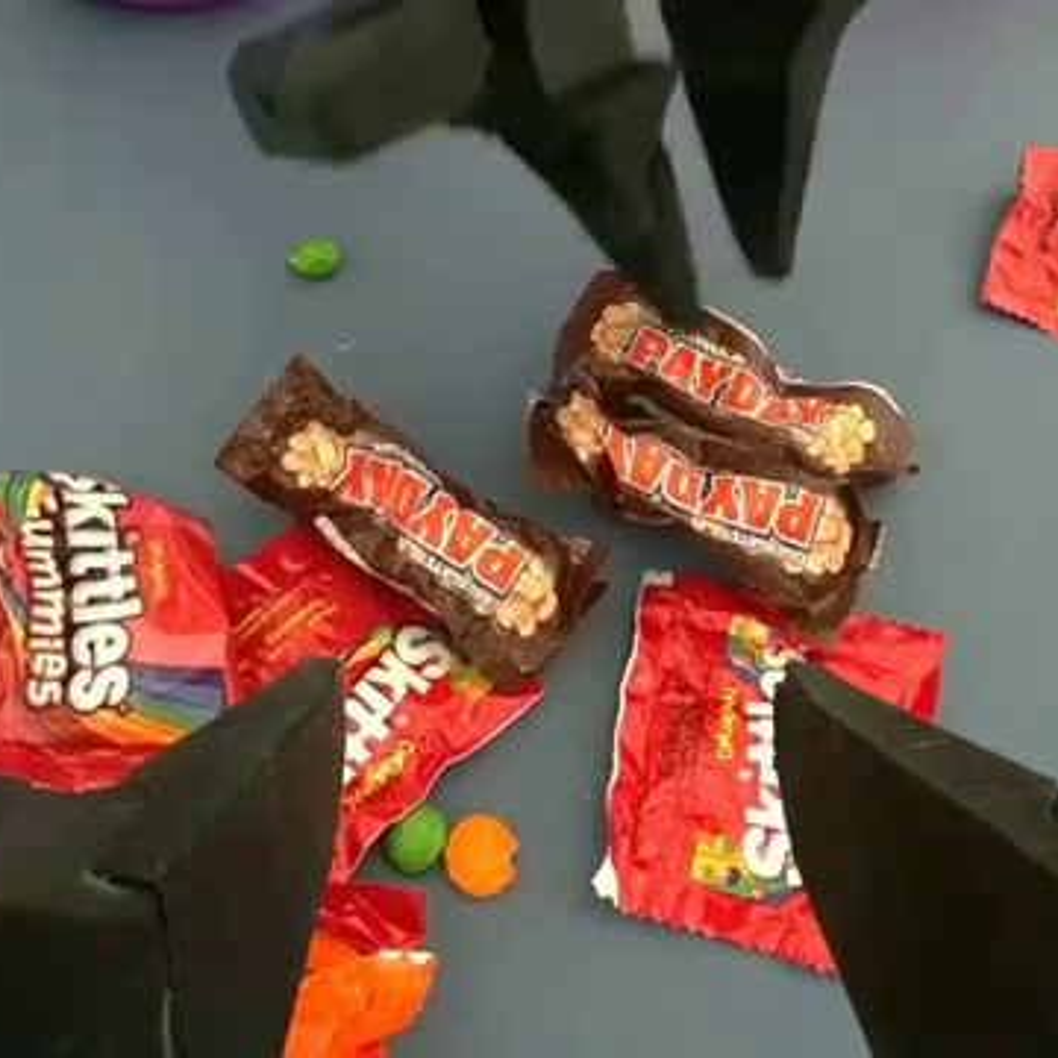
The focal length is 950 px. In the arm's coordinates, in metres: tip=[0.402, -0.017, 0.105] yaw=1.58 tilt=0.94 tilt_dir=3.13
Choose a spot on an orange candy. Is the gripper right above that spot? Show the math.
Orange candy: at (483, 841)
Where the gripper would land: (517, 901)
Error right in the image ≈ -0.007 m
Error up in the image ≈ 0.011 m
Image right, in the arm's axes = (cos(yaw), sin(yaw)) = (cos(1.58), sin(1.58)) = (-0.009, 1.000)
Image up, in the arm's axes = (-sin(yaw), cos(yaw)) = (-1.000, -0.009)
Move = error right × image right + error up × image up = -0.007 × (-0.009, 1.000) + 0.011 × (-1.000, -0.009) = (-0.011, -0.007) m
Target = tip + move = (0.402, -0.017) + (-0.011, -0.007) = (0.391, -0.024) m
Length of the move = √((-0.011)² + (-0.007)²) = 0.013 m
Lined up (within 0.02 m)? 0.013 < 0.02, so yes
